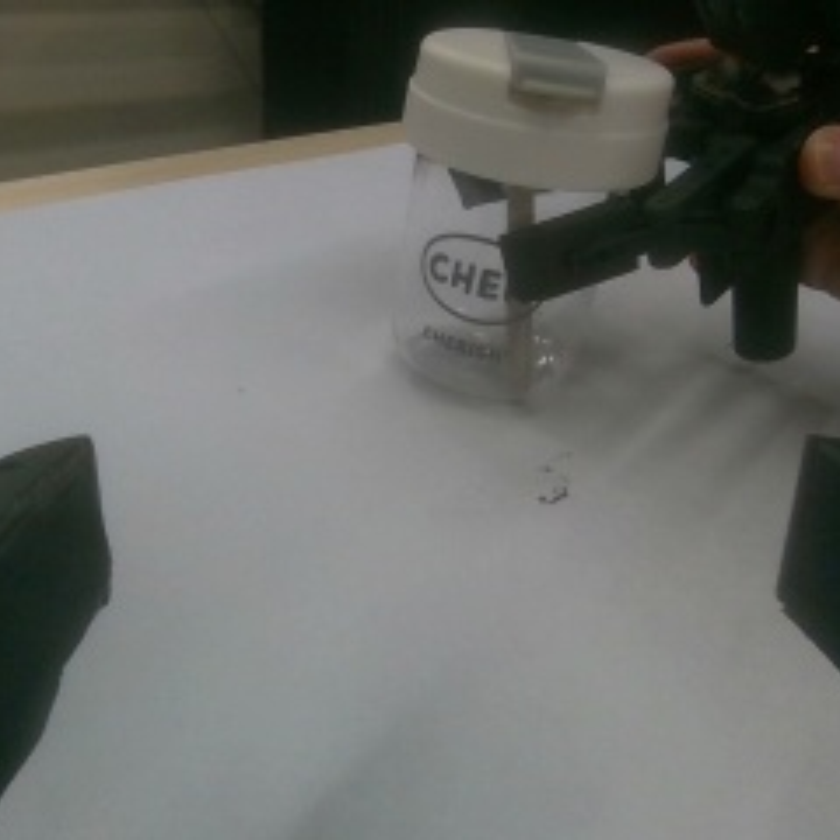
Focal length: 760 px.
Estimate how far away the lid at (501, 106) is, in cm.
22.3
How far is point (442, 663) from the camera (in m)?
0.188
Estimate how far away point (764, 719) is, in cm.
18.4
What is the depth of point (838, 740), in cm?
18.1
